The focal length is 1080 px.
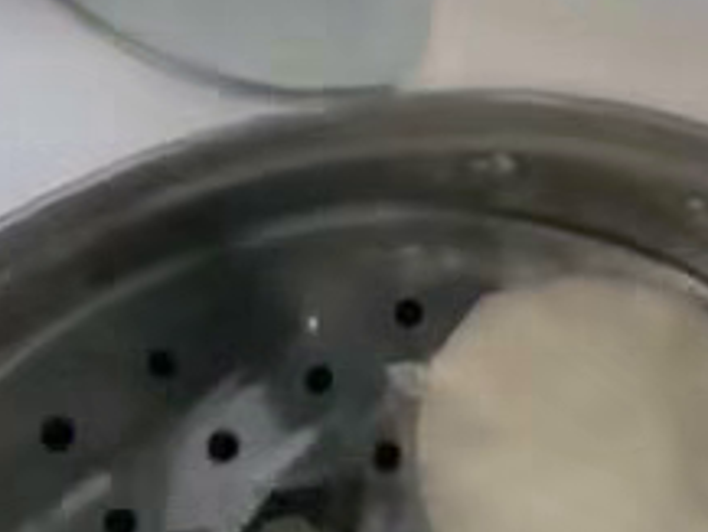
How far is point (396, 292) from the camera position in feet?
0.79

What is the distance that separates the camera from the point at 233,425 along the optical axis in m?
0.23

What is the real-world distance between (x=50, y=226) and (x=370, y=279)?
9.0cm

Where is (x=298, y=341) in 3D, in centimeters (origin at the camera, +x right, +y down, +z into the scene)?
(-1.1, 1.6, 23.9)

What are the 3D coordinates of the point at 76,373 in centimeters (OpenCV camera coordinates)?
(-5.5, 2.2, 23.3)

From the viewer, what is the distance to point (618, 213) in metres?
0.24

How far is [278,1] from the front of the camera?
401 millimetres

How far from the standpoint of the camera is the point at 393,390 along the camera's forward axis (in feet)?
0.79

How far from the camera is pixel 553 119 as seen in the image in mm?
179

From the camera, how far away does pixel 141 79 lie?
0.40m

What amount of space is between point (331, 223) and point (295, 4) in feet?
0.61

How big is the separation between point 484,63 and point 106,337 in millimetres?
101

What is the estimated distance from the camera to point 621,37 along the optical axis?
0.816 ft

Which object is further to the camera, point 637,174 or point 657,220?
point 657,220

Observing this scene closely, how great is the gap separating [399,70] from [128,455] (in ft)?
0.68

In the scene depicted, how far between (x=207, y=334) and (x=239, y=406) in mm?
17

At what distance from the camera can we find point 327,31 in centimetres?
39.9

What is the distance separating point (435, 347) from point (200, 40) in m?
0.20

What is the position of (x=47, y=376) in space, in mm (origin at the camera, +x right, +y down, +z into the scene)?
(-60, 22, 232)

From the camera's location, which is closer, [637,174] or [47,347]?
[637,174]
